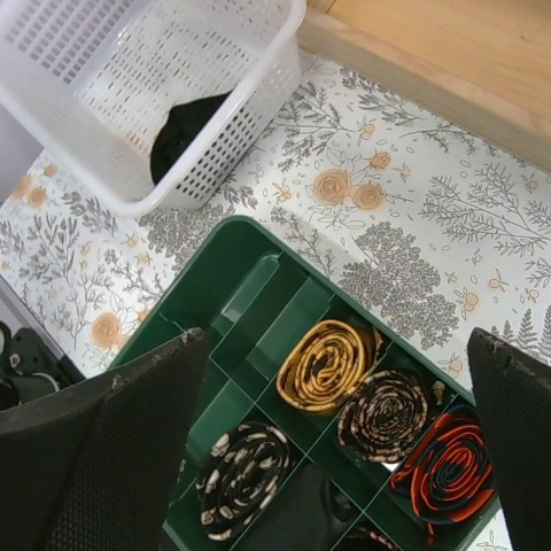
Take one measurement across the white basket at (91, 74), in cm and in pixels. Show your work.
True span ≈ 28.6 cm
Opposite edges: (7, 108), (279, 108)
Span in pixels = 279 - 7 = 272 px
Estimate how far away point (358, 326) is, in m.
0.384
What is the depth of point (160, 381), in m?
0.109
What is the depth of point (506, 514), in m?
0.113
